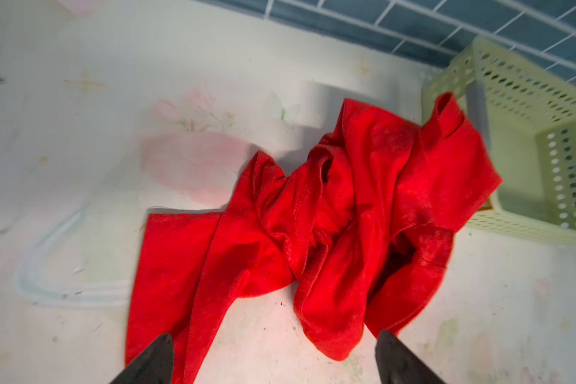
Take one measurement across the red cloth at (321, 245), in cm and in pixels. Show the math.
Physical span ≈ 36.1 cm
Edges: (126, 361), (485, 149)
Span in the image = √((485 - 126)² + (361 - 149)²) = 417 px
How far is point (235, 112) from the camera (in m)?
0.259
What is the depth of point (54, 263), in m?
0.187
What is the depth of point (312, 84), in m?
0.298
